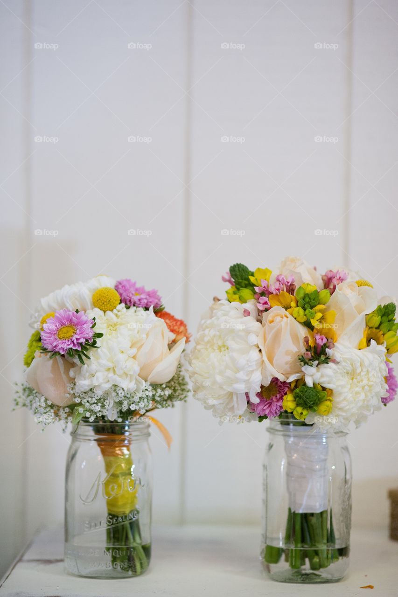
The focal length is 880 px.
breadth of the white stem wrap @ (307, 471): 2 inches
breadth of the flower bouquet @ (302, 396): 8 inches
the white chrysanthemum @ (226, 358) size along longest axis: 5 inches
the cream rose @ (281, 345) overall length: 3 inches
the flower bouquet @ (302, 396) real-world length: 13 inches
width of the glass mason jar @ (305, 503): 4 inches
the white gypsophila cluster @ (104, 402) span: 7 inches
